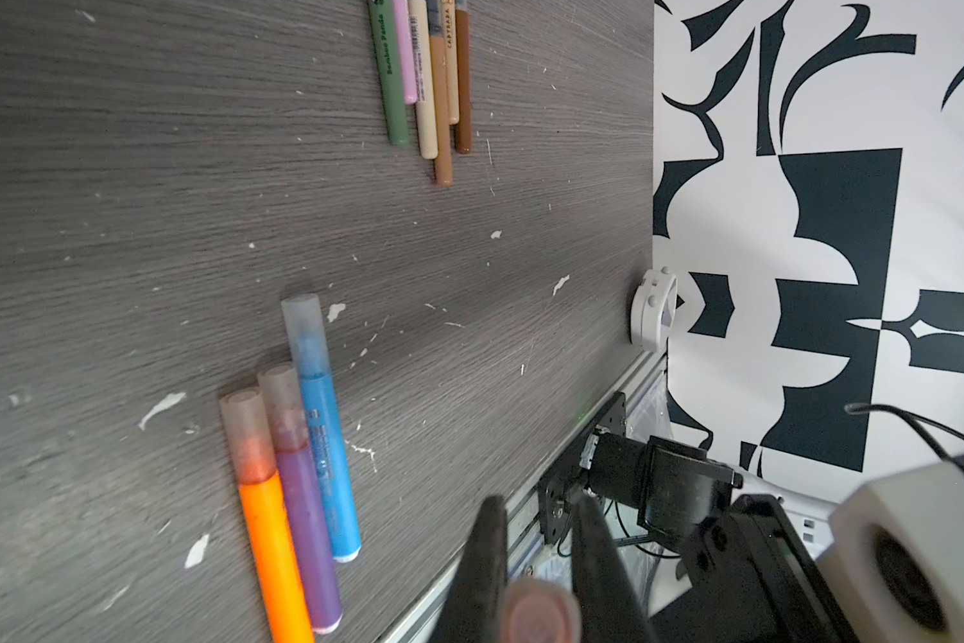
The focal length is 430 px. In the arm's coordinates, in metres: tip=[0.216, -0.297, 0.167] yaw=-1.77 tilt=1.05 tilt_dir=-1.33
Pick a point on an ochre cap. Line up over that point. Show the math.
Ochre cap: pixel (244, 417)
Spot straight below the gripper: (206, 393)
Gap right in the image ~ 0.008 m
Gap up in the image ~ -0.010 m
Image right, in the arm's axes = (cos(yaw), sin(yaw)) = (cos(-1.77), sin(-1.77)) = (-0.198, -0.980)
Image up, in the arm's axes = (-sin(yaw), cos(yaw)) = (0.980, -0.198)
Move = gap right * image right + gap up * image up = 0.008 * (-0.198, -0.980) + (-0.010) * (0.980, -0.198) = (-0.011, -0.006) m
New position = tip + move = (0.216, -0.297) + (-0.011, -0.006) = (0.205, -0.303) m
Distance to move = sqrt((-0.011)**2 + (-0.006)**2) = 0.013 m
Lined up before moving (within 0.02 m)? 0.013 < 0.02, so yes
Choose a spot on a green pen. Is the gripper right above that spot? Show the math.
Green pen: pixel (386, 45)
Spot straight below the gripper: (206, 393)
Gap right in the image ~ 0.082 m
Gap up in the image ~ 0.153 m
Image right, in the arm's axes = (cos(yaw), sin(yaw)) = (cos(-1.77), sin(-1.77)) = (-0.198, -0.980)
Image up, in the arm's axes = (-sin(yaw), cos(yaw)) = (0.980, -0.198)
Move = gap right * image right + gap up * image up = 0.082 * (-0.198, -0.980) + 0.153 * (0.980, -0.198) = (0.134, -0.111) m
New position = tip + move = (0.216, -0.297) + (0.134, -0.111) = (0.350, -0.408) m
Distance to move = sqrt(0.134**2 + (-0.111)**2) = 0.174 m
Lined up (within 0.02 m)? 0.174 >= 0.02, so no
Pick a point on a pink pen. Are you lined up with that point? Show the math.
Pink pen: pixel (402, 10)
Spot straight below the gripper: (206, 393)
Gap right in the image ~ 0.091 m
Gap up in the image ~ 0.171 m
Image right, in the arm's axes = (cos(yaw), sin(yaw)) = (cos(-1.77), sin(-1.77)) = (-0.198, -0.980)
Image up, in the arm's axes = (-sin(yaw), cos(yaw)) = (0.980, -0.198)
Move = gap right * image right + gap up * image up = 0.091 * (-0.198, -0.980) + 0.171 * (0.980, -0.198) = (0.150, -0.123) m
New position = tip + move = (0.216, -0.297) + (0.150, -0.123) = (0.366, -0.420) m
Distance to move = sqrt(0.150**2 + (-0.123)**2) = 0.194 m
Lined up (within 0.02 m)? 0.194 >= 0.02, so no
